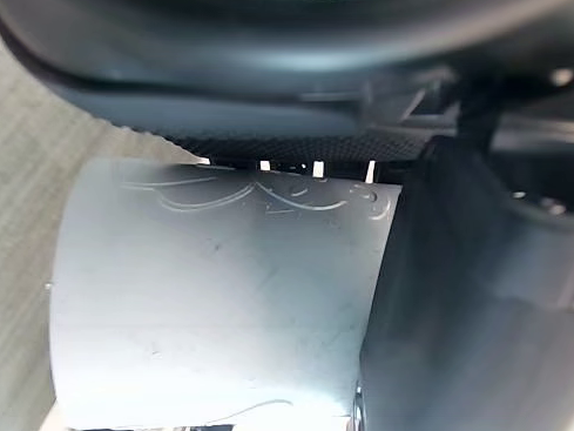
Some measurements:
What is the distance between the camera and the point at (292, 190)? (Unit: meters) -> 0.092
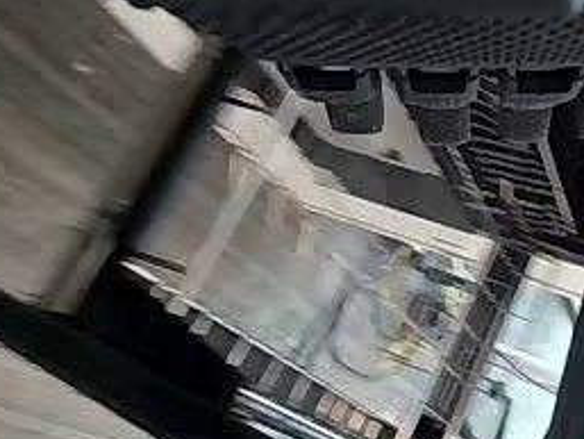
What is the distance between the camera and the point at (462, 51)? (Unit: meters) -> 0.073
